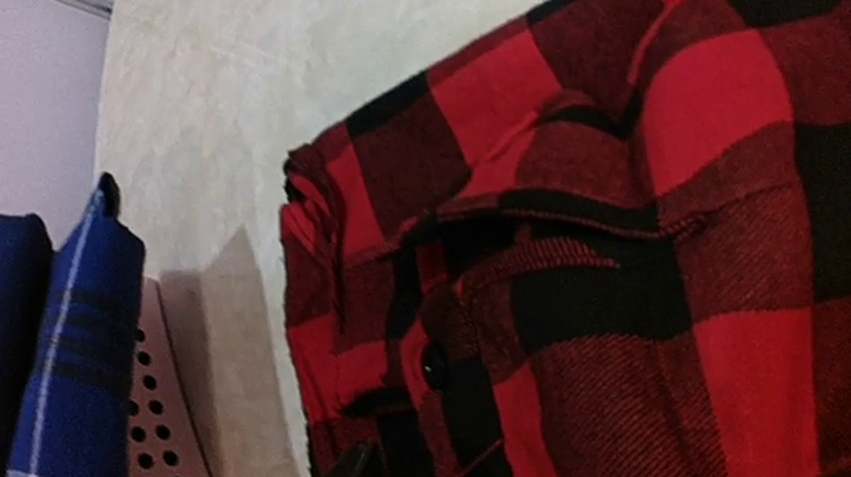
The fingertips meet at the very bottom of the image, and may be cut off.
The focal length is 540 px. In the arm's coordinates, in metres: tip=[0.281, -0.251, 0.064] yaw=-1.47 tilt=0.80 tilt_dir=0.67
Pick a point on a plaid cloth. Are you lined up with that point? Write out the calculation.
Plaid cloth: pixel (650, 276)
Spot straight below the gripper: (605, 415)
Offset right in the image ≈ 0.025 m
Offset up in the image ≈ 0.037 m
Image right, in the arm's axes = (cos(yaw), sin(yaw)) = (cos(-1.47), sin(-1.47)) = (0.101, -0.995)
Image up, in the arm's axes = (-sin(yaw), cos(yaw)) = (0.995, 0.101)
Move = offset right · image right + offset up · image up = 0.025 · (0.101, -0.995) + 0.037 · (0.995, 0.101) = (0.039, -0.021) m
New position = tip + move = (0.281, -0.251) + (0.039, -0.021) = (0.320, -0.272) m
Distance to move = √(0.039² + (-0.021)²) = 0.044 m
Lined up (within 0.02 m)? 0.044 ≥ 0.02, so no
